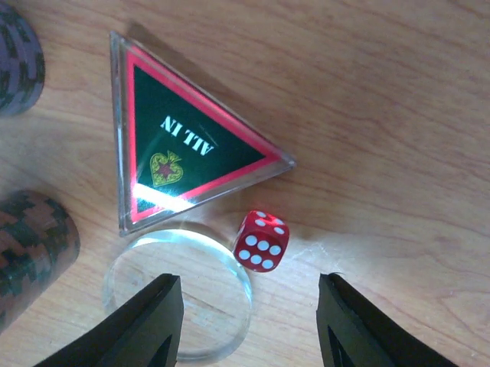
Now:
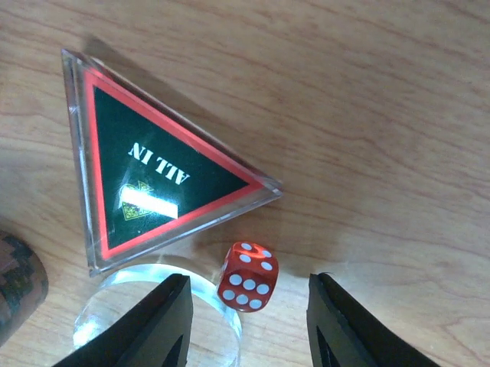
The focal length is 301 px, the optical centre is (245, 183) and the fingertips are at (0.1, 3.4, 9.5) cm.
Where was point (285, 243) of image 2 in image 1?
[296, 214]
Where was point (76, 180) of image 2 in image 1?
[112, 149]
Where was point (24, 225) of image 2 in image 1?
[62, 191]
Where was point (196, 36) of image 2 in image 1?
[225, 23]
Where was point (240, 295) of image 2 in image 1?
[255, 255]
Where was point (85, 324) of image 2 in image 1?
[111, 282]
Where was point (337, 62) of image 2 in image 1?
[348, 49]
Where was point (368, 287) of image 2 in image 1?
[370, 258]
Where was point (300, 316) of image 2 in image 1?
[306, 285]
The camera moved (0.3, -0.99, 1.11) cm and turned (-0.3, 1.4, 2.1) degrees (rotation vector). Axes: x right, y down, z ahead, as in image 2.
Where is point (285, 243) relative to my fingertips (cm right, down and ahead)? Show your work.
In image 1: (296, 214)
Lens distortion: small
With the camera's turn undone = (296, 214) rotated by (0.3, -1.4, -2.1) degrees = (290, 211)
Parallax in y = 211 - 243 = -32 px
Pixels from centre = 211 - 183 = 28 px
Depth = (focal length × move down - pixels from centre × move ahead) / parallax = (301 × (-0.99) - 28 × 1.11) / (-32) = (-297.99 - 31.08) / (-32) = -329.07 / (-32) = 10.3 cm
Right of the camera = (x - centre x) × depth / focal length = (285 - 245) × 10.3 / 301 = 1.4 cm
Down from the camera = (y - centre y) × depth / focal length = (243 - 183) × 10.3 / 301 = 2.1 cm
Offset = (right, down, depth) - fingertips = (1.4, 2.1, 10.3) - (0.1, 3.4, 9.5) = (1.3, -1.3, 0.8) cm
Would closing now pinch that exact spot? maybe
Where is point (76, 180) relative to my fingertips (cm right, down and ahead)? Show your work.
In image 1: (112, 149)
Lens distortion: small
With the camera's turn undone = (112, 149) rotated by (0.3, -1.4, -2.1) degrees = (102, 152)
Parallax in y = 152 - 180 = -28 px
Pixels from centre = 152 - 183 = -31 px
Depth = (focal length × move down - pixels from centre × move ahead) / parallax = (301 × (-0.99) - (-31) × 1.11) / (-28) = (-297.99 - (-34.41)) / (-28) = -263.58 / (-28) = 9.4 cm
Right of the camera = (x - centre x) × depth / focal length = (76 - 245) × 9.4 / 301 = -5.3 cm
Down from the camera = (y - centre y) × depth / focal length = (180 - 183) × 9.4 / 301 = -0.1 cm
Offset = (right, down, depth) - fingertips = (-5.3, -0.1, 9.4) - (0.1, 3.4, 9.5) = (-5.4, -3.5, -0.1) cm
Would closing now pinch that exact spot? no
